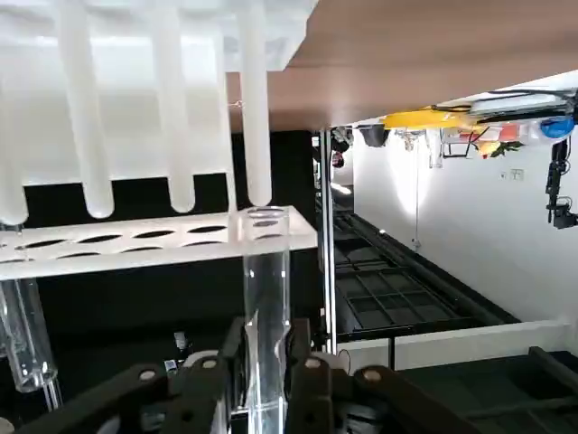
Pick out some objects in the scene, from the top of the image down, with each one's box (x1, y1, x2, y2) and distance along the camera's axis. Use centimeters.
white test tube rack: [0, 0, 317, 279], 11.7 cm
yellow plastic object: [380, 108, 476, 129], 72.2 cm
blue round object: [540, 117, 574, 139], 76.2 cm

